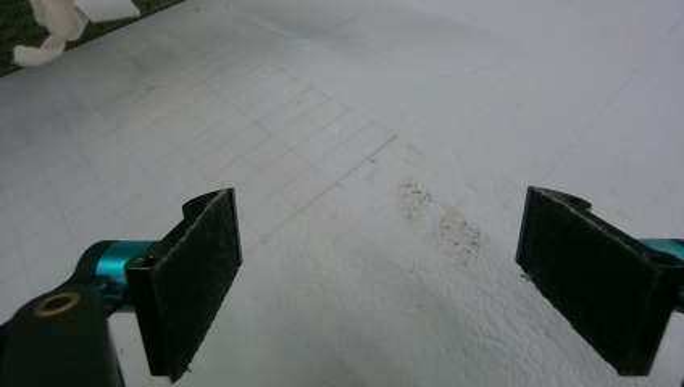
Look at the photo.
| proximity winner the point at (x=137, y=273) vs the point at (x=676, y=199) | The point at (x=137, y=273) |
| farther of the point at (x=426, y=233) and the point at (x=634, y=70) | The point at (x=634, y=70) |
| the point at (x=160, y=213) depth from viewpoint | 18.8 centimeters |
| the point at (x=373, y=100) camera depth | 22.7 centimeters |
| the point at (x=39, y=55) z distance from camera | 25.4 centimeters |
